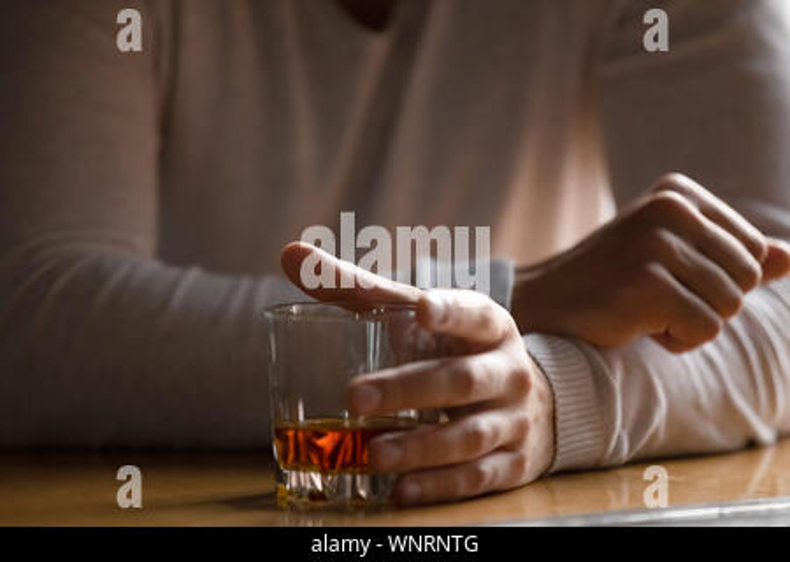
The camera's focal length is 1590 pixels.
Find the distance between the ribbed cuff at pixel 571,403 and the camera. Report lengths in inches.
Looks like 27.5 in.
